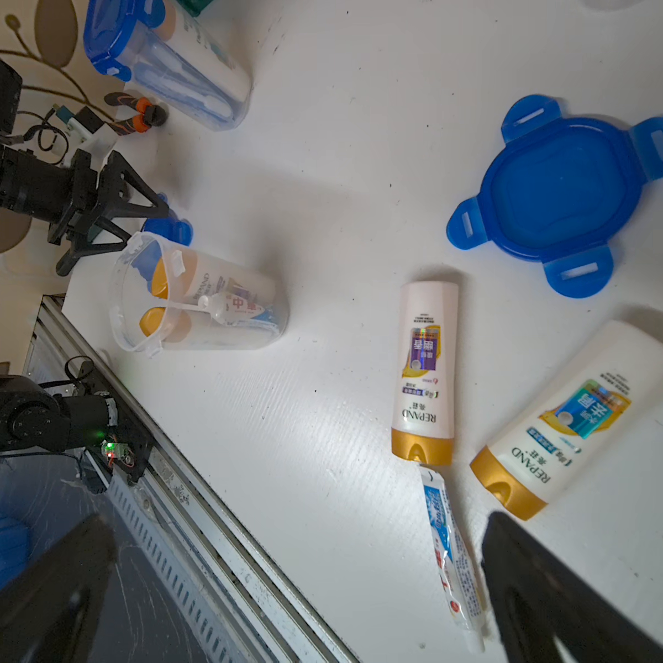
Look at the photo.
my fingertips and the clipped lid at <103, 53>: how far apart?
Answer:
38.1 cm.
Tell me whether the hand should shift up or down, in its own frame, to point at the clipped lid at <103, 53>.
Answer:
Up.
